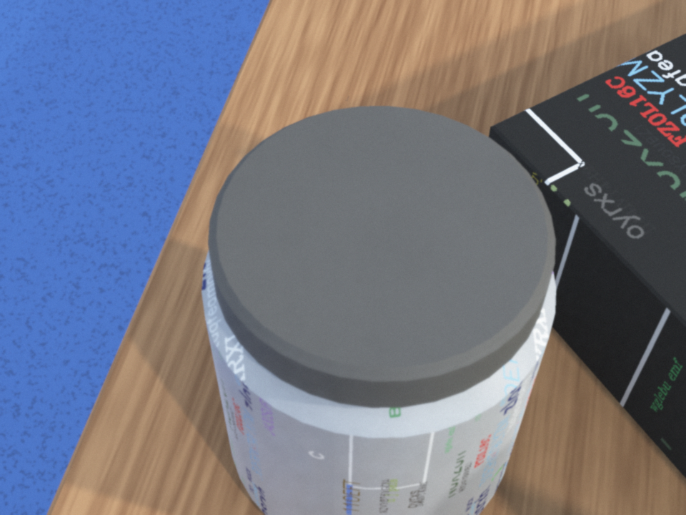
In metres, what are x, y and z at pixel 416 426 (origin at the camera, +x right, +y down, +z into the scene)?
(0.015, 0.035, 0.207)

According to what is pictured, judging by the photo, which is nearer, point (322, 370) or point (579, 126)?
point (322, 370)

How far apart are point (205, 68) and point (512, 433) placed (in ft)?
4.443

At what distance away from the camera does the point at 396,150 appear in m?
0.228

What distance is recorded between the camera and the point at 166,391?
30.2cm

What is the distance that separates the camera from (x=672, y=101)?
0.301m

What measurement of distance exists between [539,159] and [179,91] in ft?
4.171

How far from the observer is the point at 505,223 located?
215 millimetres

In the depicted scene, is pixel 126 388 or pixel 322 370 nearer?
pixel 322 370

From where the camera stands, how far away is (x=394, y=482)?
226 mm

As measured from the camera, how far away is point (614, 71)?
0.308m

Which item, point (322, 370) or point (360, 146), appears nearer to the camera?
point (322, 370)

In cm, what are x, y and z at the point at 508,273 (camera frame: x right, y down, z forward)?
(3.5, 0.3, 20.8)

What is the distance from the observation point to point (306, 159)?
0.742 ft

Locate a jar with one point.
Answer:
(377,312)

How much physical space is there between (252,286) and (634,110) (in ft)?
0.492

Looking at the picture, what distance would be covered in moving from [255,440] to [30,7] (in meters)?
1.530

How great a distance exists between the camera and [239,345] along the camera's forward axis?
216 mm
